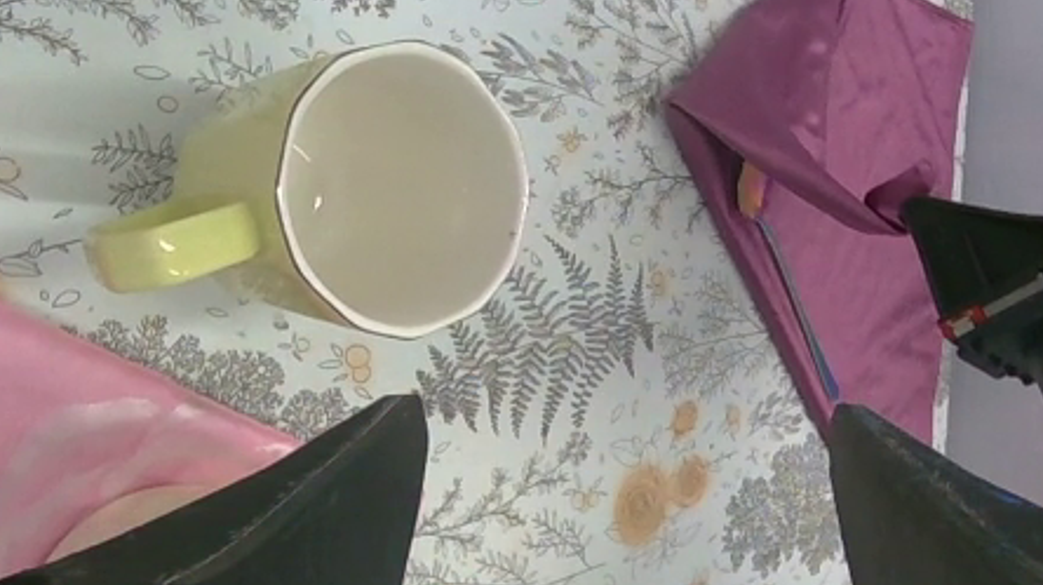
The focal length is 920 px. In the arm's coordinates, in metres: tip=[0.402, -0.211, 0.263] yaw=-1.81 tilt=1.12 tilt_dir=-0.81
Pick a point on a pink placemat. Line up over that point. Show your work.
Pink placemat: pixel (31, 428)
Where the gripper would land: (119, 349)
Error right in the picture: about -0.025 m
Error up in the picture: about -0.024 m
Picture right, in the arm's axes = (cos(yaw), sin(yaw)) = (cos(-1.81), sin(-1.81)) = (-0.237, -0.972)
Picture up, in the arm's axes = (-sin(yaw), cos(yaw)) = (0.972, -0.237)
Move = error right * picture right + error up * picture up = -0.025 * (-0.237, -0.972) + (-0.024) * (0.972, -0.237) = (-0.017, 0.030) m
Target = tip + move = (0.402, -0.211) + (-0.017, 0.030) = (0.385, -0.181) m
Length of the move = sqrt((-0.017)^2 + 0.030^2) = 0.034 m
Lined up already (within 0.02 m)? 0.034 >= 0.02, so no
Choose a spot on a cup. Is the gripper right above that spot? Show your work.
Cup: pixel (355, 193)
Where the gripper would land: (119, 349)
Error right in the picture: about 0.072 m
Error up in the picture: about 0.055 m
Picture right, in the arm's axes = (cos(yaw), sin(yaw)) = (cos(-1.81), sin(-1.81)) = (-0.237, -0.972)
Picture up, in the arm's axes = (-sin(yaw), cos(yaw)) = (0.972, -0.237)
Move = error right * picture right + error up * picture up = 0.072 * (-0.237, -0.972) + 0.055 * (0.972, -0.237) = (0.036, -0.083) m
Target = tip + move = (0.402, -0.211) + (0.036, -0.083) = (0.438, -0.294) m
Length of the move = sqrt(0.036^2 + (-0.083)^2) = 0.090 m
Lined up (within 0.02 m)? 0.090 >= 0.02, so no
